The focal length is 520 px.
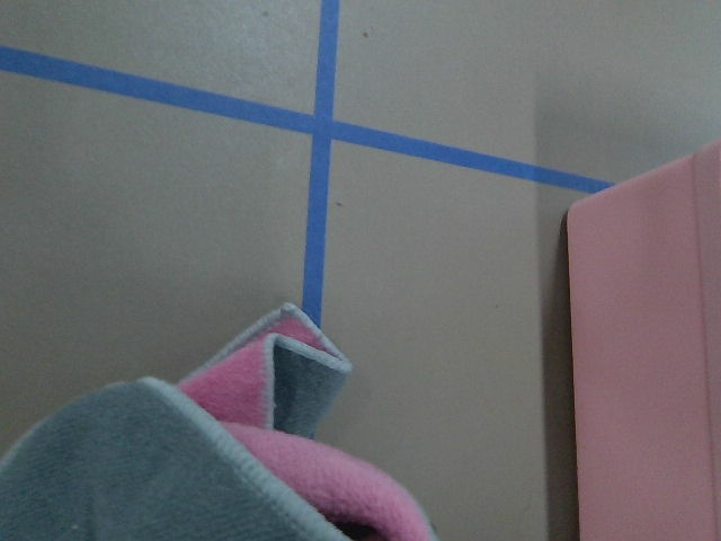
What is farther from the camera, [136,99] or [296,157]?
[296,157]

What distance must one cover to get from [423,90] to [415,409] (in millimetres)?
174

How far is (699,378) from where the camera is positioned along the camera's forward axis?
9.18 inches

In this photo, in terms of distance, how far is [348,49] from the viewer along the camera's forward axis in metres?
0.274

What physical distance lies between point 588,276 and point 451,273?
83mm

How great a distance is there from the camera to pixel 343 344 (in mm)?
257

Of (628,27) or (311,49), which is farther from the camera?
(628,27)

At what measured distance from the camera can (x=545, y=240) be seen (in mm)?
315

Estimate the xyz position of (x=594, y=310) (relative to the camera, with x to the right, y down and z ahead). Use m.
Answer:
(0.132, 0.024, 0.295)

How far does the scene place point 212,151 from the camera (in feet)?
0.790

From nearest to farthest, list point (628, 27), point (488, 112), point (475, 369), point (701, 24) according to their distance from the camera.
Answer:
point (475, 369) → point (488, 112) → point (628, 27) → point (701, 24)

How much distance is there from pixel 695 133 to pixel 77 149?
1.329ft

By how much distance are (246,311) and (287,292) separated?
0.022m

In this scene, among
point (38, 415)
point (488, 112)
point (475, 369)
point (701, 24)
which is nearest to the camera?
point (38, 415)

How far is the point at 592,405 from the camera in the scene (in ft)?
0.962

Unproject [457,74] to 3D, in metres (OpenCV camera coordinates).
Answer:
(0.056, -0.112, 0.302)

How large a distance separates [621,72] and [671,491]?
268 millimetres

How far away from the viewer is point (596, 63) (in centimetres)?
34.9

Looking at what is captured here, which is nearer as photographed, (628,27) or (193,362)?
(193,362)

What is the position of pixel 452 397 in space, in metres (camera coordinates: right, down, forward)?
(0.048, 0.069, 0.278)

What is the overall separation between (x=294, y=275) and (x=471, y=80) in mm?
159

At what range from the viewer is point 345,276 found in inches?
10.28

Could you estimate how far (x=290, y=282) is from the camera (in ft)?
0.818
